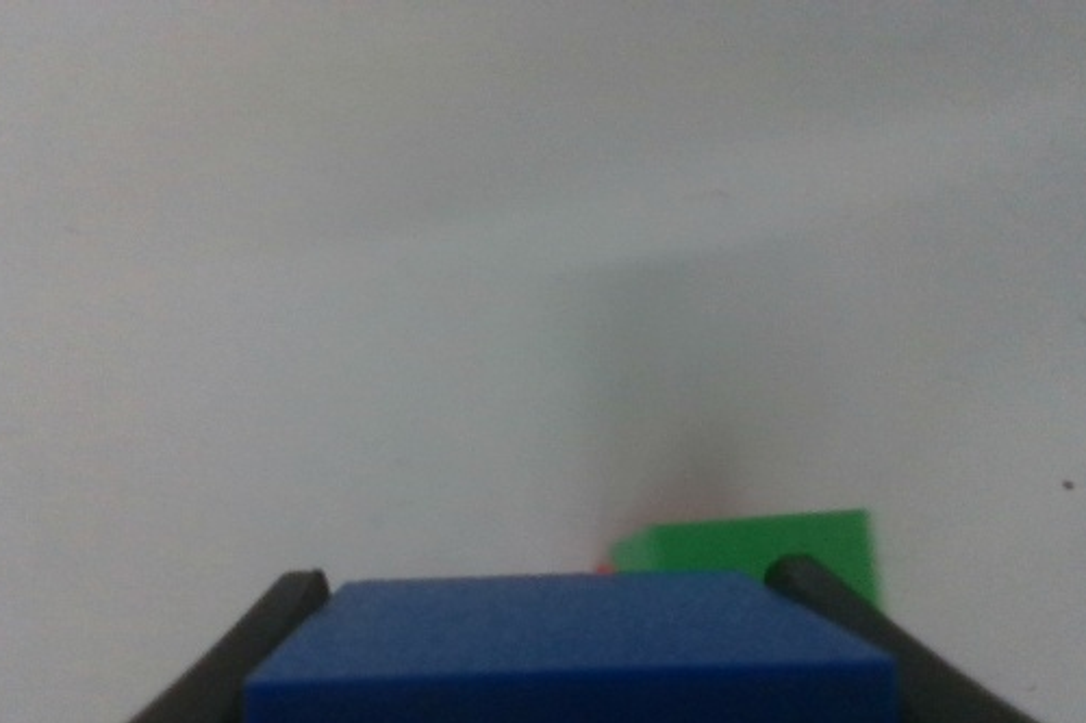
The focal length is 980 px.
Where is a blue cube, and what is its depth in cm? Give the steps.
Pixel: (641, 676)
Opposite edges: (250, 677), (893, 677)
Size in the image = 893 - 250 = 643 px
Real size ≈ 5.8 cm
Depth = focal length * real size / size in the image = 980 * 5.8 / 643 = 8.8 cm
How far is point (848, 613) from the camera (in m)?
0.100
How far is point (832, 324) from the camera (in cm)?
33.5
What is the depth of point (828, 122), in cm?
35.6
